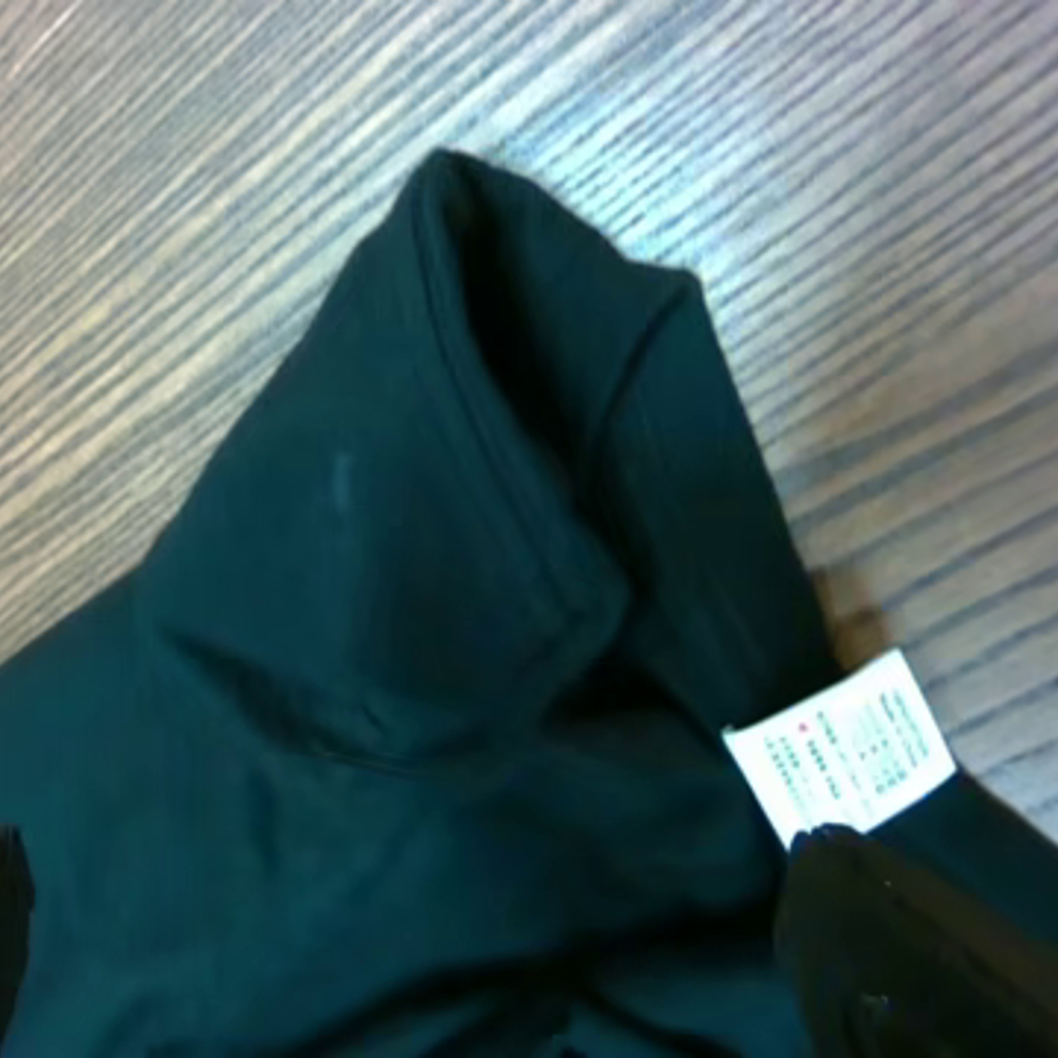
<question>Judging by the image, how wide do you think the white tag near (847,753) is in inches?</question>
<answer>1.5</answer>
<question>Could you estimate how far the white tag near (847,753) is from the camera in inches?</question>
<answer>7.0</answer>
